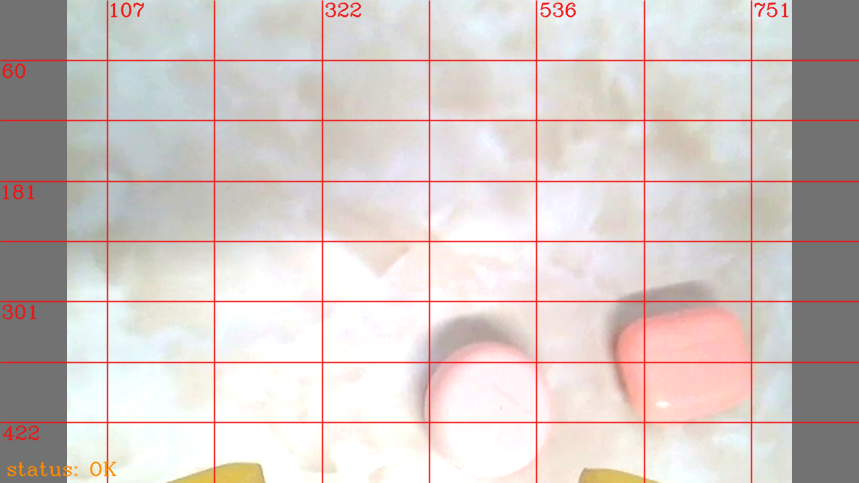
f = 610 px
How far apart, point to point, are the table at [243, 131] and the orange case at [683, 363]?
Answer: It's about 20.0cm.
